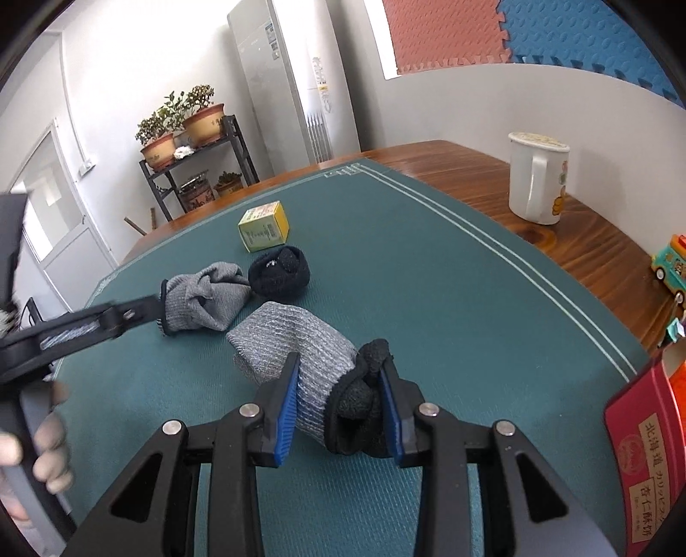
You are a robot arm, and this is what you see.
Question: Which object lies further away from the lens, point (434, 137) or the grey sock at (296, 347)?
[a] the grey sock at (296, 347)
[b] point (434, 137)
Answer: [b]

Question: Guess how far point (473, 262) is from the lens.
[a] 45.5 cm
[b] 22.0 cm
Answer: [b]

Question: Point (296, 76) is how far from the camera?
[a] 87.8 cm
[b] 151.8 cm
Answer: [a]

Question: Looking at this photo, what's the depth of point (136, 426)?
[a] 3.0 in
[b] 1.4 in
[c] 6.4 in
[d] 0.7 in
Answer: [c]

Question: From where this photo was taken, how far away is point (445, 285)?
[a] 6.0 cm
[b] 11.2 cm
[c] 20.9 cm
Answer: [c]

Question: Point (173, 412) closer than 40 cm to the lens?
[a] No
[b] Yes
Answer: [b]

